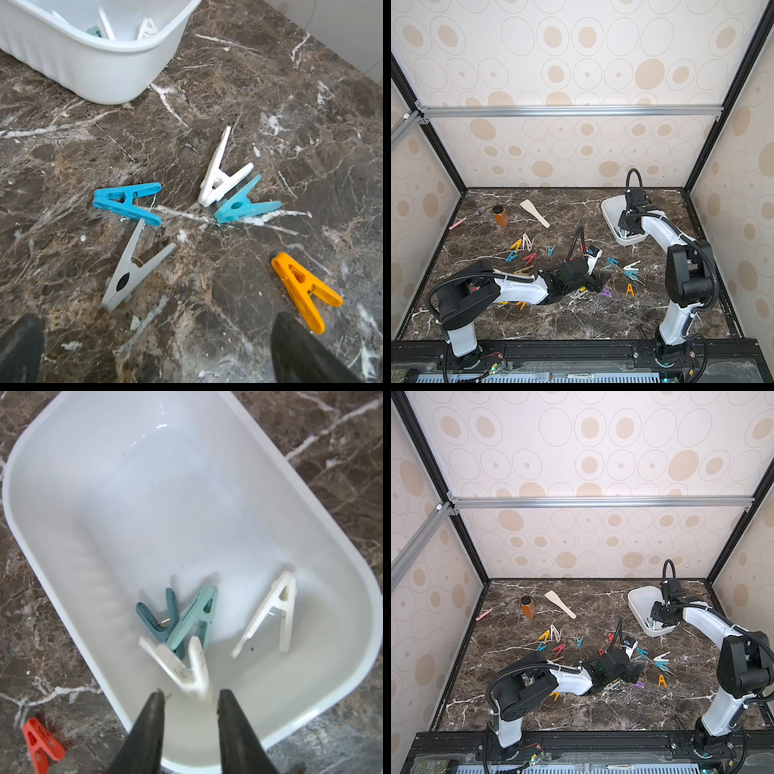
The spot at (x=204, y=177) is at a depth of 214 mm.
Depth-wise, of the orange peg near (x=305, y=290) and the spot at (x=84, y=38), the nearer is the spot at (x=84, y=38).
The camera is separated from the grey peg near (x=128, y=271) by 153 mm.
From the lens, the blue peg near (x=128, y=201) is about 176 mm away.
